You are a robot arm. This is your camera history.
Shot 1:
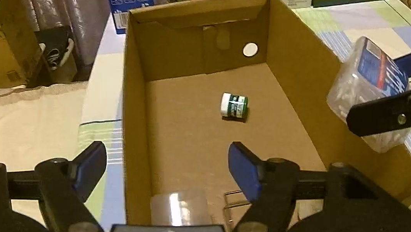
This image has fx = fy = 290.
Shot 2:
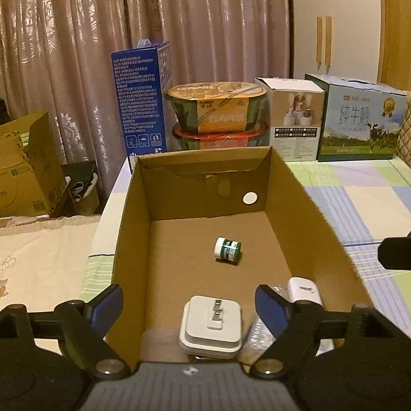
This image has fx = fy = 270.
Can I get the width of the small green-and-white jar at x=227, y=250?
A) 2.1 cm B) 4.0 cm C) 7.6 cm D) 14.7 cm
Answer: B)
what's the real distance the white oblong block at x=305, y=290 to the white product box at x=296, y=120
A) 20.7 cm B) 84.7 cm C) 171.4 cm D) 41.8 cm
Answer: D)
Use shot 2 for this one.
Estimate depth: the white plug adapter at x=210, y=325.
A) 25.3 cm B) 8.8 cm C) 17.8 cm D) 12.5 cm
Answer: A)
